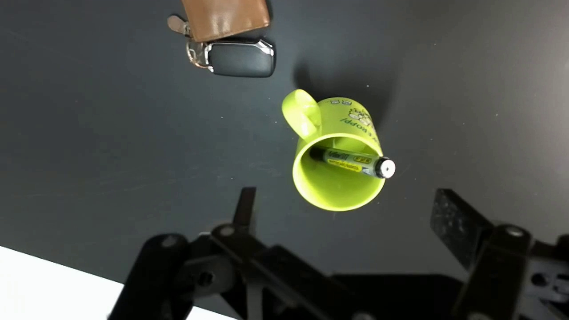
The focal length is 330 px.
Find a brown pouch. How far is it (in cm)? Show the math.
Location: (220, 18)
Edges: (188, 20), (269, 20)
Span in pixels = 269 - 188 = 81 px
Real span ≈ 7.8 cm
Depth = focal length * real span / span in pixels = 330 * 7.8 / 81 = 31.8 cm
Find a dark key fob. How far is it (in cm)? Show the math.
Location: (236, 59)
Edges: (205, 58), (274, 58)
Span in pixels = 274 - 205 = 69 px
Real span ≈ 7.4 cm
Depth = focal length * real span / span in pixels = 330 * 7.4 / 69 = 35.4 cm
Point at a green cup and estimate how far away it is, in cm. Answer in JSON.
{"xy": [330, 123], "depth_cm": 30.1}
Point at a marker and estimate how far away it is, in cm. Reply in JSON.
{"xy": [376, 166], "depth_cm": 27.4}
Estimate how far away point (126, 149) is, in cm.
43.4
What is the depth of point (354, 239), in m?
0.475
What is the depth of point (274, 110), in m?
0.384
